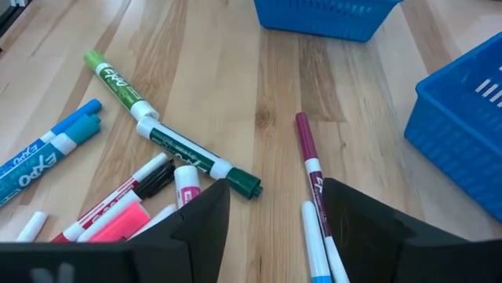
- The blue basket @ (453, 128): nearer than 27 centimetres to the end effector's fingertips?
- Yes
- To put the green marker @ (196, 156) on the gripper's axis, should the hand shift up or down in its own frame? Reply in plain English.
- You'd move down.
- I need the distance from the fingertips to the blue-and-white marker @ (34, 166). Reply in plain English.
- Something like 20.6 centimetres.
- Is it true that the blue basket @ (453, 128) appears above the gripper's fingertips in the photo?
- Yes.
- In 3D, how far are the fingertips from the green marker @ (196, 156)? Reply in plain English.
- approx 10.7 centimetres
